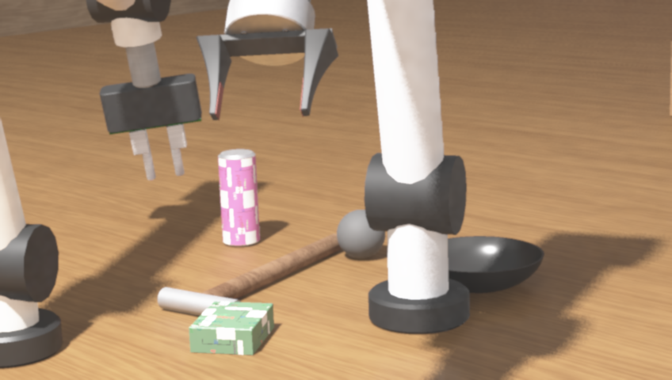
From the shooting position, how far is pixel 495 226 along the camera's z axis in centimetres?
187.8

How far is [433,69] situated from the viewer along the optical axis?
137.8 centimetres

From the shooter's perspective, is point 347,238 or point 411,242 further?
point 347,238

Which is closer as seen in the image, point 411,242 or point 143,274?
point 411,242

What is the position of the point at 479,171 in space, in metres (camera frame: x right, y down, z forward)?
(0.253, -0.033, 2.240)

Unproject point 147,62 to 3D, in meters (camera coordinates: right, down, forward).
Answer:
(-0.266, -0.180, 1.795)

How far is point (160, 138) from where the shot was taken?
264.3 cm

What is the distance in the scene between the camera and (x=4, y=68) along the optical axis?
12.564ft

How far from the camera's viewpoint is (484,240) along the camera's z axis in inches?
66.05

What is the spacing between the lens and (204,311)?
4.967ft

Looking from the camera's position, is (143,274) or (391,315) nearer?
(391,315)

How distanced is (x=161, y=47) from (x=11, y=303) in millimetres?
2872

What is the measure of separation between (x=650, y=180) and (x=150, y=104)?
855 millimetres

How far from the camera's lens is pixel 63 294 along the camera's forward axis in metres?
1.633

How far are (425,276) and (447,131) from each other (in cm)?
119.3

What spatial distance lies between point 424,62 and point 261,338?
357 mm

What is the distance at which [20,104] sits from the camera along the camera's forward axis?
315.7cm
